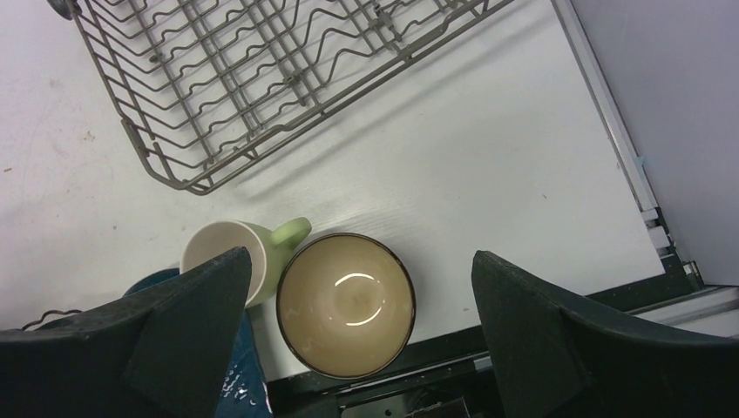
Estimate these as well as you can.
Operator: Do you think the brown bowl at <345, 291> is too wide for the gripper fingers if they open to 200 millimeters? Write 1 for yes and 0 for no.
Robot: 0
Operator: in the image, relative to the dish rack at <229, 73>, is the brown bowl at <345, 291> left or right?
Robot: right
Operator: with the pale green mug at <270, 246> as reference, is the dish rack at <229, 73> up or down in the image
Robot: up
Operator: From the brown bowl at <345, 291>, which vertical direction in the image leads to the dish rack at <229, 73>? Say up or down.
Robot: up
